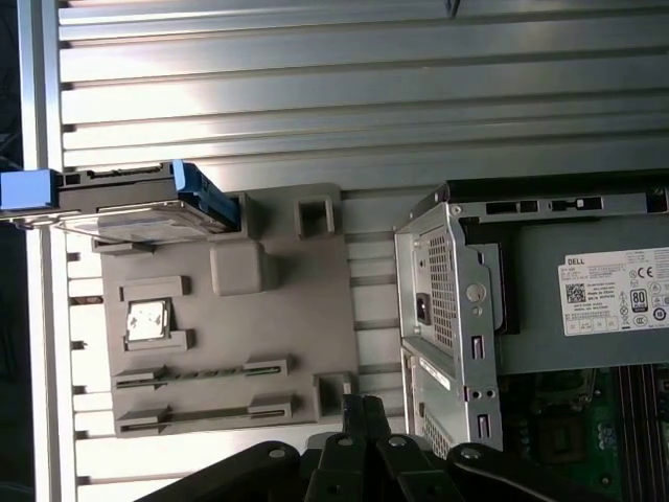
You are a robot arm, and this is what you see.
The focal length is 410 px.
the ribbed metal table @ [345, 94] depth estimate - 15 inches
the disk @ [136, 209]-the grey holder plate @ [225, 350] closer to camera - the disk
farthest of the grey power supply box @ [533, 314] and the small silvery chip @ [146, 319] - the small silvery chip
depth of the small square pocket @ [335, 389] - 14 inches
